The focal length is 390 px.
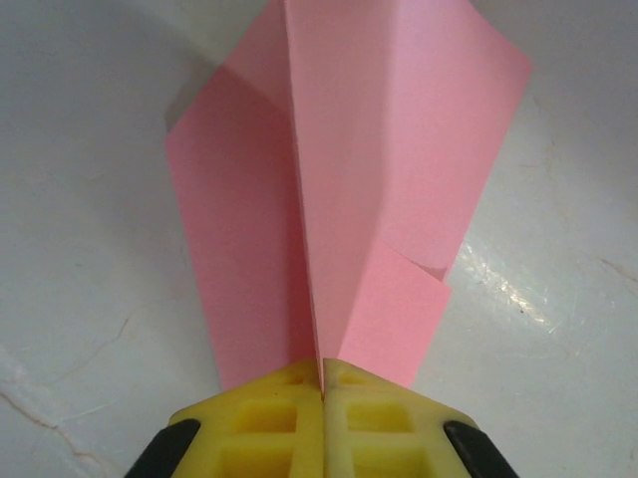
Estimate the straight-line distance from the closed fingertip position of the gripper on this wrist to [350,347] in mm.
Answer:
20

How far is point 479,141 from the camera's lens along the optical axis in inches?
5.46

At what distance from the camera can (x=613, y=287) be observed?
0.431ft

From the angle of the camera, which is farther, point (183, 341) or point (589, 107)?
point (589, 107)

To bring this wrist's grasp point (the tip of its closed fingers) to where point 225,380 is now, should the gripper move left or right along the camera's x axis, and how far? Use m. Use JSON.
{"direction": "left", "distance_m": 0.026}

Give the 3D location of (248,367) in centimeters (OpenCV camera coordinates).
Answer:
(-1.9, 3.6, 10.8)

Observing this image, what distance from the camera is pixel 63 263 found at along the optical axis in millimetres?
108

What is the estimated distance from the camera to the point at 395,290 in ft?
0.391

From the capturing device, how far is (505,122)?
14.3 centimetres

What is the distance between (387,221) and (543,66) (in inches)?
3.79

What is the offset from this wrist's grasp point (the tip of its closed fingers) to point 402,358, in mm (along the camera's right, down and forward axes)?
(24, 1, 20)

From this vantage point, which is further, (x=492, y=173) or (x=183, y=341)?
(x=492, y=173)

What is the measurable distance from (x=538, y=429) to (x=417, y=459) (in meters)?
0.079

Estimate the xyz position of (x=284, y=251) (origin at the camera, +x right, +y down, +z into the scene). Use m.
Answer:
(-0.010, 0.004, 0.118)

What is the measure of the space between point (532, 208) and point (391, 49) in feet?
0.250

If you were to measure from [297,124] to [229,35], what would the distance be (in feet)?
0.135

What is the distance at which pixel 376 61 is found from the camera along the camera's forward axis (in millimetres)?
140

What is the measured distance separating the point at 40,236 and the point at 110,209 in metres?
0.020

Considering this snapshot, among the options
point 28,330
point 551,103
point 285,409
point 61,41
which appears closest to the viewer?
point 285,409

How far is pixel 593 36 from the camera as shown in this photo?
161 mm

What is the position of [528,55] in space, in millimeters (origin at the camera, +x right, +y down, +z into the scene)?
(84, -73, 153)

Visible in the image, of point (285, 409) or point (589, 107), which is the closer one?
point (285, 409)

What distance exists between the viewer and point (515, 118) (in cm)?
14.4

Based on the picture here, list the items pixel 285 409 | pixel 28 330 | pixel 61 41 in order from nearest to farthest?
pixel 285 409 → pixel 28 330 → pixel 61 41

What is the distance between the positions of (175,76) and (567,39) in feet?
0.508

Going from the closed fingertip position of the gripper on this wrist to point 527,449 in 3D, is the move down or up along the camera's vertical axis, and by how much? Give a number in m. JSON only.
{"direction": "down", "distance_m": 0.028}

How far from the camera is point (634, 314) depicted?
130mm
